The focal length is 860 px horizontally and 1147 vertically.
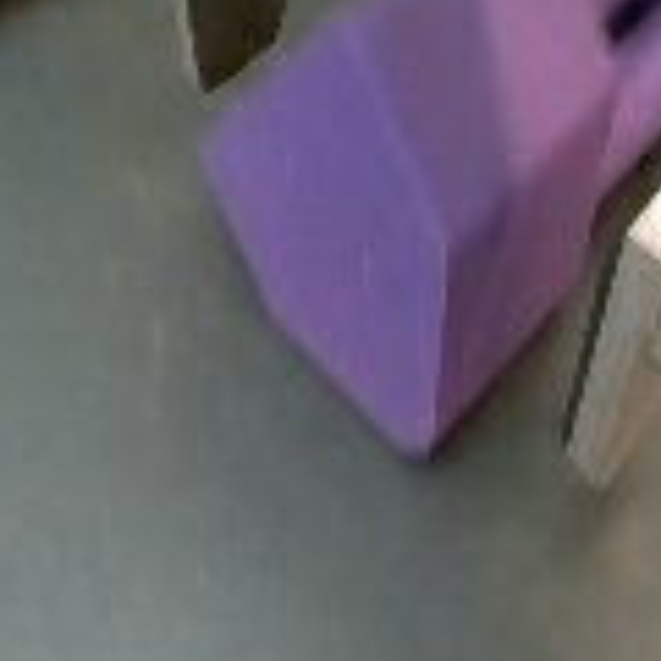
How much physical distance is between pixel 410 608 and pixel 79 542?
0.053 m

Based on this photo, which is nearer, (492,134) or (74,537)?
(492,134)

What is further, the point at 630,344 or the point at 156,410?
the point at 156,410

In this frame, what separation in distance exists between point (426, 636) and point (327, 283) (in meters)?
0.043

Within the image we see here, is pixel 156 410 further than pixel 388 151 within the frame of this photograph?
Yes

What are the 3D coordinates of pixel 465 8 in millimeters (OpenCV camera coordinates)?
(18, -32, 115)

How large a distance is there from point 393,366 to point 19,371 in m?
0.070

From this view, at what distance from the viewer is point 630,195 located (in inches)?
6.66

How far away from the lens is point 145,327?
0.159 meters

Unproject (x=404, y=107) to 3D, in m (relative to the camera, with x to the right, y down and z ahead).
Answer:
(0.009, -0.021, 0.109)

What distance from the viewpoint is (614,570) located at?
13.0 centimetres

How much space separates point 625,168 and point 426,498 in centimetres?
6.3

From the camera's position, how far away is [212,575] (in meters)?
0.133

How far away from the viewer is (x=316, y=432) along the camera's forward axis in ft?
0.478

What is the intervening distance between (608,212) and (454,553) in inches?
2.58

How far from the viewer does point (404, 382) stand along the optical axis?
0.131 m

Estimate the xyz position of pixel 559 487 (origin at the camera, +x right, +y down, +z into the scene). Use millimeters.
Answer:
(37, 19, 138)

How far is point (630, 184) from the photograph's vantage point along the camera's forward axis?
17.0 cm

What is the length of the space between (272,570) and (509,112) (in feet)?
0.205

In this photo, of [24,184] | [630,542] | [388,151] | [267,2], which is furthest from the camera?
[24,184]

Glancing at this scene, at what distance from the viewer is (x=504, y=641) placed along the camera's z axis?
125mm

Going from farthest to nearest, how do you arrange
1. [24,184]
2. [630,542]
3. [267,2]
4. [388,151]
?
[24,184]
[267,2]
[630,542]
[388,151]

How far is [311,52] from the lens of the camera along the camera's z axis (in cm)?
11.4
